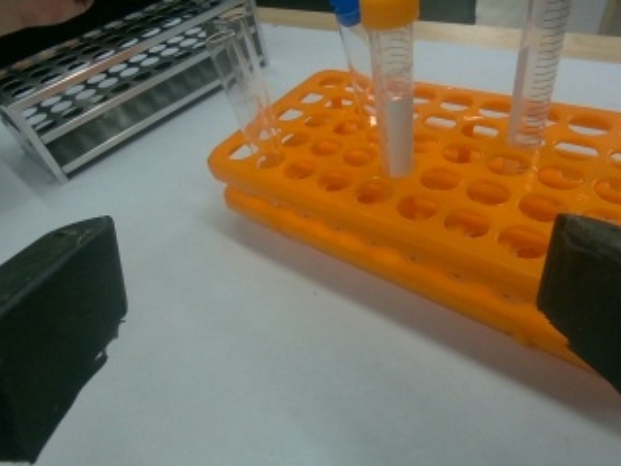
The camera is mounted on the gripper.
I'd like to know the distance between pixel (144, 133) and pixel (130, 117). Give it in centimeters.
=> 2.1 centimeters
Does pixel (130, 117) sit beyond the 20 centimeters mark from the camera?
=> yes
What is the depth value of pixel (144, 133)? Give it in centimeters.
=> 39.0 centimeters
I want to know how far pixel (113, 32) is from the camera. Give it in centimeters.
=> 38.7 centimeters
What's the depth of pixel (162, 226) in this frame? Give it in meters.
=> 0.288 meters
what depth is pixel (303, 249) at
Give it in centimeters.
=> 24.9 centimeters
